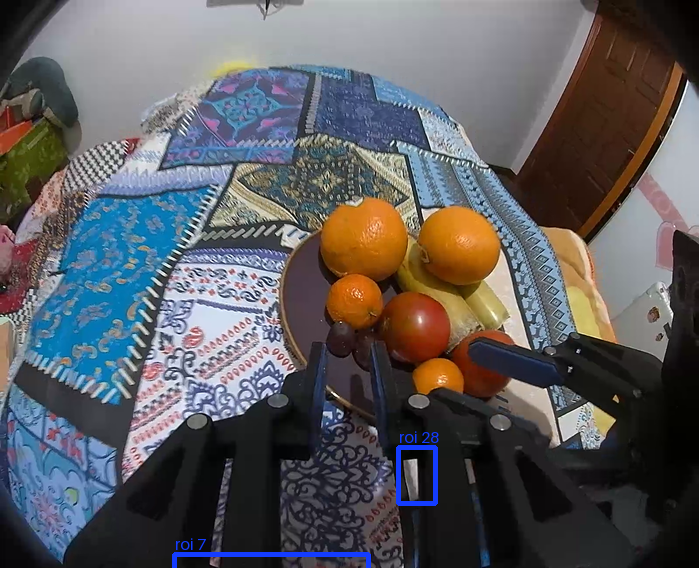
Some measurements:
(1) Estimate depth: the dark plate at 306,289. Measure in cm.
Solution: Roughly 18.6 cm.
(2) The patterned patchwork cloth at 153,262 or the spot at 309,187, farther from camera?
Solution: The spot at 309,187.
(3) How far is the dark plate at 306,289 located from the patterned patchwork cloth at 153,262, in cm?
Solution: Roughly 14.5 cm.
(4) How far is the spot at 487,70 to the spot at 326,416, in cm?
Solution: Roughly 186.2 cm.
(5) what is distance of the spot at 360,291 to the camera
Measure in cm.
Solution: Roughly 16.9 cm.
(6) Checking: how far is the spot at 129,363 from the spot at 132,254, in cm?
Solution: Roughly 11.6 cm.
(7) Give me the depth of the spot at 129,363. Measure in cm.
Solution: Roughly 13.1 cm.
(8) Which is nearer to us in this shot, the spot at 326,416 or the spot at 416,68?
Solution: The spot at 326,416.
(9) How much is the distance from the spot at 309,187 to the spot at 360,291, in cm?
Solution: Roughly 17.4 cm.
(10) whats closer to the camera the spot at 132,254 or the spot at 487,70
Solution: The spot at 132,254.
